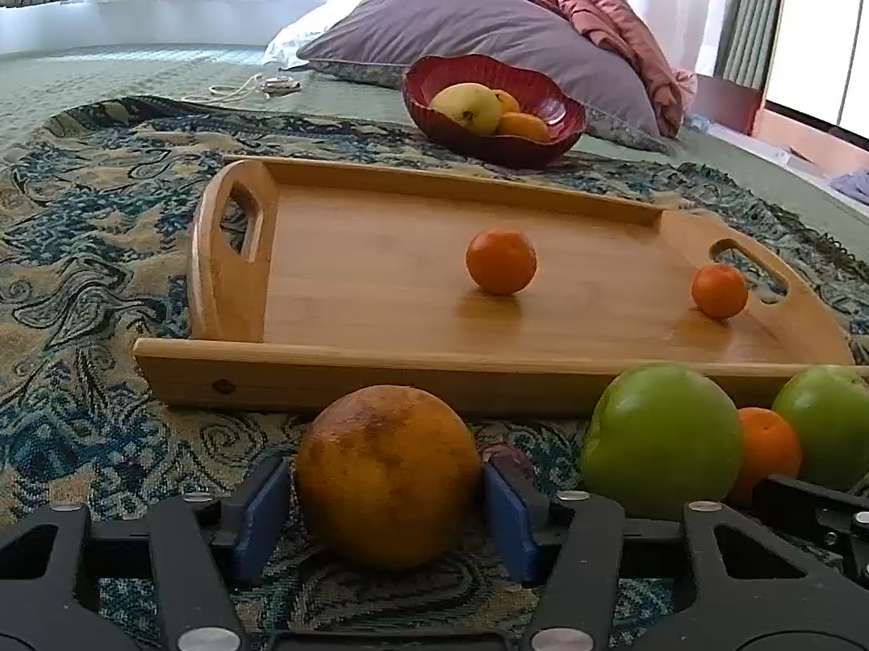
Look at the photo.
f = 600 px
Is it correct to say that the green fruit at pixel (663, 442) sits farther from the camera than the orange oval fruit at pixel (502, 256)?

no

Sorting the image centre and the green fruit at pixel (663, 442) by x ascending, which comes first, the centre or the object?

the centre

From the camera's view, is it untrue that the orange oval fruit at pixel (502, 256) is not to the left of the green fruit at pixel (663, 442)?

yes

